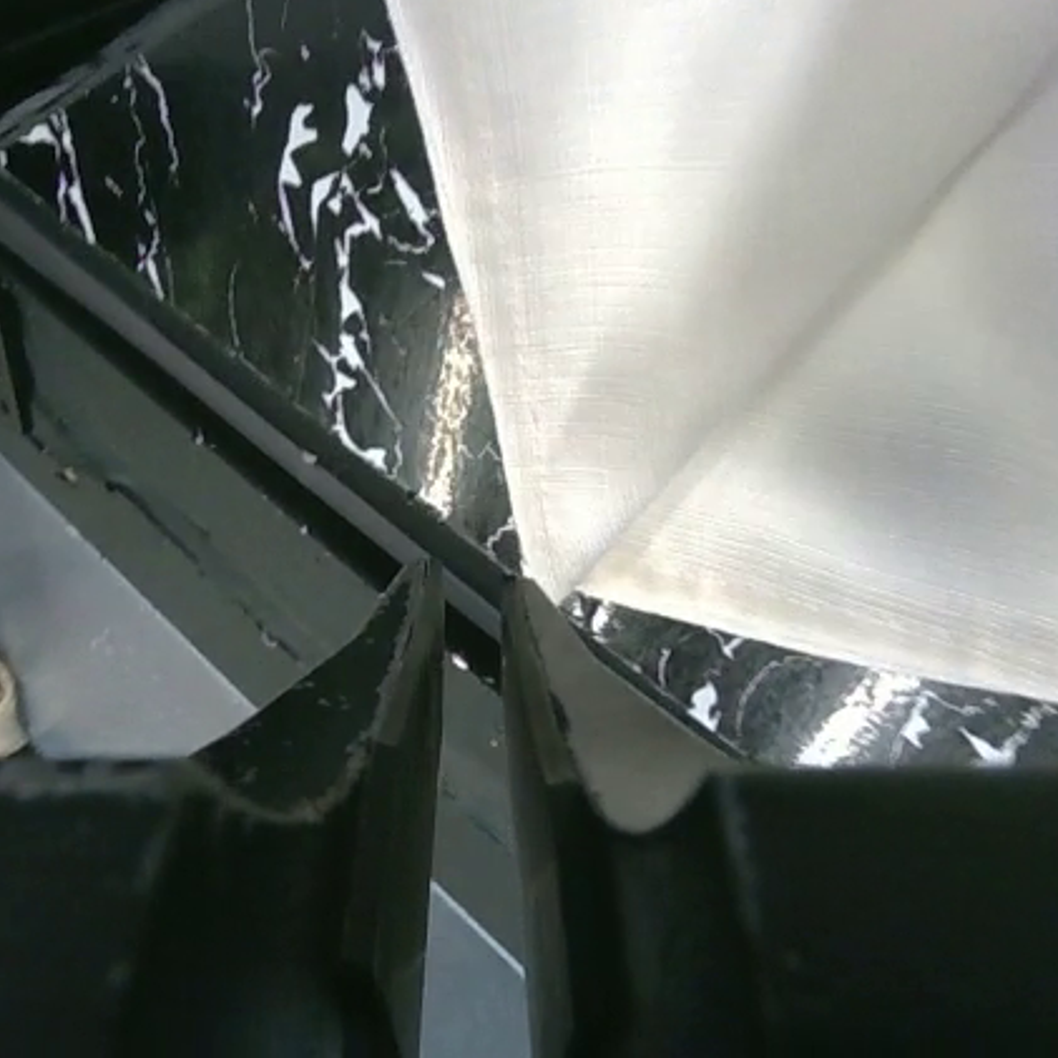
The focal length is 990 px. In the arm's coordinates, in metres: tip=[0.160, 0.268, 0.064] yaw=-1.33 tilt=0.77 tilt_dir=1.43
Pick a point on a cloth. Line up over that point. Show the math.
Cloth: pixel (855, 167)
Spot straight below the gripper: (659, 448)
Gap right in the picture ≈ 0.026 m
Gap up in the picture ≈ 0.057 m
Picture right, in the arm's axes = (cos(yaw), sin(yaw)) = (cos(-1.33), sin(-1.33)) = (0.238, -0.971)
Picture up, in the arm's axes = (-sin(yaw), cos(yaw)) = (0.971, 0.238)
Move = gap right × picture right + gap up × picture up = 0.026 × (0.238, -0.971) + 0.057 × (0.971, 0.238) = (0.062, -0.012) m
Target = tip + move = (0.160, 0.268) + (0.062, -0.012) = (0.222, 0.256) m
Distance to move = √(0.062² + (-0.012)²) = 0.063 m
Lined up before moving (within 0.02 m)? 0.063 ≥ 0.02, so no
